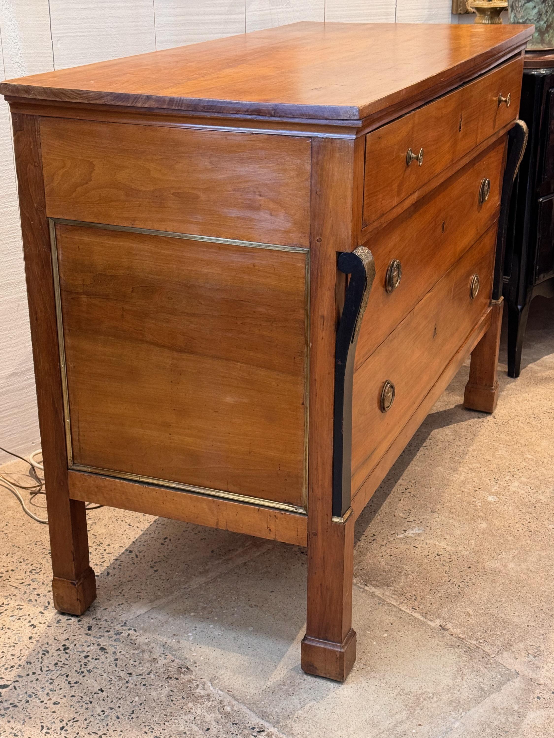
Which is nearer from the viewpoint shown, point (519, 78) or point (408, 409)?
point (408, 409)

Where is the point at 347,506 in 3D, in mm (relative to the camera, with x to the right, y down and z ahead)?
(126, 247, 1566)

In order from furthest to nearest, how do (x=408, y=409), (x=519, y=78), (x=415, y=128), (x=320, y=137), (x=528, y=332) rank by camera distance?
(x=528, y=332) > (x=519, y=78) > (x=408, y=409) > (x=415, y=128) > (x=320, y=137)

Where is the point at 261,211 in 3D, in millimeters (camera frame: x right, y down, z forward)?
(-25, -254, 1409)

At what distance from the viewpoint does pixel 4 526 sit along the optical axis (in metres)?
2.16

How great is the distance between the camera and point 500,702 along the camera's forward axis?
159 centimetres

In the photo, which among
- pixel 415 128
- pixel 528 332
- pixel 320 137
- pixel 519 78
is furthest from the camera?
pixel 528 332

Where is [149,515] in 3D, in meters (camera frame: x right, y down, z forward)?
(-0.30, 0.34, 2.05)

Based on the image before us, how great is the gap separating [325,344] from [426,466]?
1072mm

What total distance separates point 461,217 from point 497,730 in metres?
1.15

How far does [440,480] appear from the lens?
2.35 m

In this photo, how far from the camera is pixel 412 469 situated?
2.40m

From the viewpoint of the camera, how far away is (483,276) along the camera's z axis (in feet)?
8.11

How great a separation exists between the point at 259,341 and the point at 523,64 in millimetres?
1590

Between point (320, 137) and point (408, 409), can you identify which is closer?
point (320, 137)

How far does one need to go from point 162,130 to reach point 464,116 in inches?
29.6

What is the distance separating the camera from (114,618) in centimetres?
182

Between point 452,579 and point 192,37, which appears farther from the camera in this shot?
point 192,37

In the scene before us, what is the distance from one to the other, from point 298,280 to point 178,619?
800mm

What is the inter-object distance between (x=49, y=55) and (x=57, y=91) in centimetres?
87

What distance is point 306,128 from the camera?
133 cm

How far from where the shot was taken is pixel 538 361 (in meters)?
3.11

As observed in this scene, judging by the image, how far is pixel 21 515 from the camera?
2.21 m
